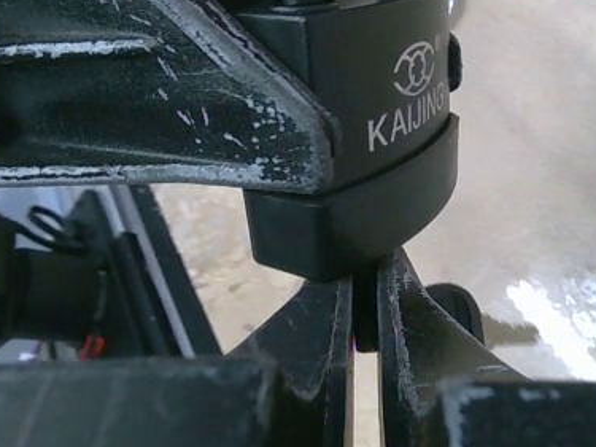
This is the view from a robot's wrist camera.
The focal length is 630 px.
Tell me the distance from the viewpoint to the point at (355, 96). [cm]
10.2
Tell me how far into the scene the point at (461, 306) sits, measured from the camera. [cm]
25.2
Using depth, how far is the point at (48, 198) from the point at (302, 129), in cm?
54.2
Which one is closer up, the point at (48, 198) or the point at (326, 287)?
point at (326, 287)
